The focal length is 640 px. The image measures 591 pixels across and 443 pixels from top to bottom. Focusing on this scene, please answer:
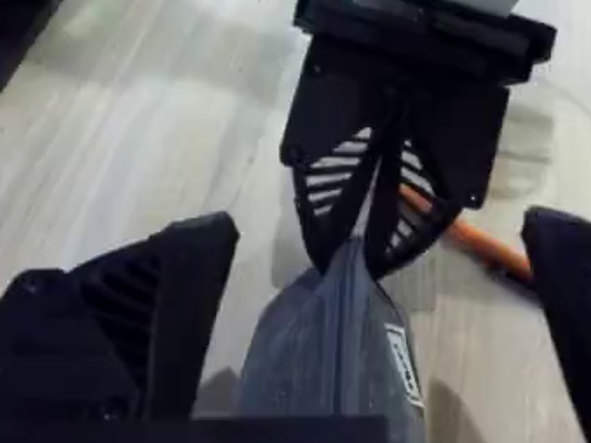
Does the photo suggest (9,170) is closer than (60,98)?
Yes

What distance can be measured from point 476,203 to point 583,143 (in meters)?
0.192

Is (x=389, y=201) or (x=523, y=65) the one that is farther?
(x=389, y=201)

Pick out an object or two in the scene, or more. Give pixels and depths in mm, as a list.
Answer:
- bag (333, 356): 232 mm

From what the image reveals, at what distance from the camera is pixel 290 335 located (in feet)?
0.845

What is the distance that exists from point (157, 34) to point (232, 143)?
0.100 m

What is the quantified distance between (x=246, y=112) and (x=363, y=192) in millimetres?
152

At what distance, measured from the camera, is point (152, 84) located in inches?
15.75

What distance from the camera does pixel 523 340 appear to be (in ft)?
1.095

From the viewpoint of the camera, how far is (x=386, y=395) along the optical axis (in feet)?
0.763

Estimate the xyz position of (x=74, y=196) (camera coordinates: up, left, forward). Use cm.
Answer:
(1.4, 11.7, 36.0)

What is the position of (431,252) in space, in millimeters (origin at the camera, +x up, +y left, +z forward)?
(-17, -77, 356)

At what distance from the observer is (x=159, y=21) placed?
427 mm

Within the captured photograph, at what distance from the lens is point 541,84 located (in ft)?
1.390

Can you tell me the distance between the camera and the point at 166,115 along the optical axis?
0.390 m

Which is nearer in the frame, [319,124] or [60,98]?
[319,124]

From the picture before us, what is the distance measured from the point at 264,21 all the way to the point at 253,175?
0.125 metres

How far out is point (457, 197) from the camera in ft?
0.836
